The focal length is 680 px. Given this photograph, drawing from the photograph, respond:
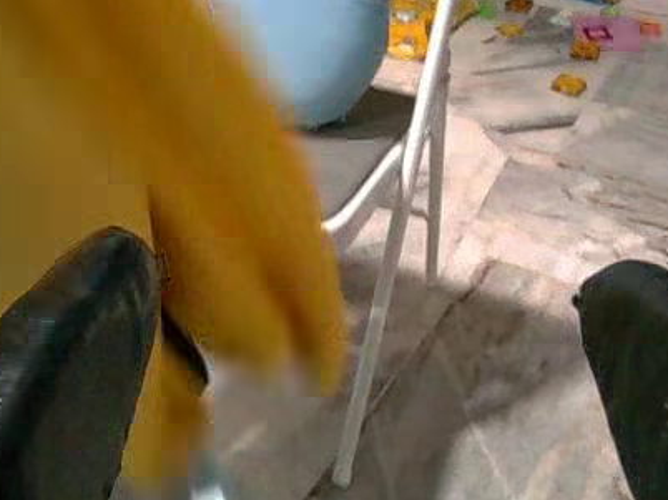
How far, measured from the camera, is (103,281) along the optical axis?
3.22 inches

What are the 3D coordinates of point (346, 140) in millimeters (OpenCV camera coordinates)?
(15, -136, 840)

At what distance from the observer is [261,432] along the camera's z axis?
998mm

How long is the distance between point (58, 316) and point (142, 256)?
2.5cm

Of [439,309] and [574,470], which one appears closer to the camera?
[574,470]

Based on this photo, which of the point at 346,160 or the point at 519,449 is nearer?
the point at 346,160

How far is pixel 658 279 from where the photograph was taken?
0.087 meters

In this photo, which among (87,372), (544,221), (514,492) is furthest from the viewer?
(544,221)

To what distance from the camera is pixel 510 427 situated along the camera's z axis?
39.51 inches

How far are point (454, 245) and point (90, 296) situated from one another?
4.136 feet

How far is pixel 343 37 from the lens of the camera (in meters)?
0.790

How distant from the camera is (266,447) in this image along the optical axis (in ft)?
3.212

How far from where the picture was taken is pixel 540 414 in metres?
1.020

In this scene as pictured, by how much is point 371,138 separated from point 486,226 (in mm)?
578

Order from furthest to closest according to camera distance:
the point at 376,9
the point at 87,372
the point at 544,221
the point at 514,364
the point at 544,221
the point at 514,364
the point at 376,9
the point at 87,372

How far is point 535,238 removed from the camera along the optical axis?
1.325m

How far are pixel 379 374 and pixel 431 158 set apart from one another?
0.357m

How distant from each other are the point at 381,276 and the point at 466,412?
11.74 inches

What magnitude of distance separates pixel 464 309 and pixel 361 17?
1.915ft

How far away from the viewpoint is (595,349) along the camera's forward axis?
3.86 inches

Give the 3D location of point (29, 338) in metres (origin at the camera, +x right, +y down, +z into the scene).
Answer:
(-0.031, 0.009, 0.067)

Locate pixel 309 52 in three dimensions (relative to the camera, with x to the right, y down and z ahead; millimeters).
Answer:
(-29, -235, 801)

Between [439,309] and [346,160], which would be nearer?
[346,160]
